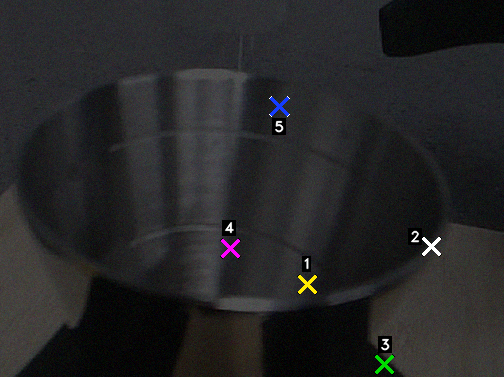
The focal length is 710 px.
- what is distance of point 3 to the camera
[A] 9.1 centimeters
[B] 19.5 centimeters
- A
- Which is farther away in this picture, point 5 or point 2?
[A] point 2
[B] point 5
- B
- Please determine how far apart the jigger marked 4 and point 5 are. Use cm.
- 2.2 centimeters
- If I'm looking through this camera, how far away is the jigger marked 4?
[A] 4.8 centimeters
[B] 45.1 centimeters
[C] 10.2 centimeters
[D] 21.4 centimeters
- C
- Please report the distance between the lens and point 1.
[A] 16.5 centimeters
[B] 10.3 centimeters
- B
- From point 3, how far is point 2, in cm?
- 2.3 centimeters
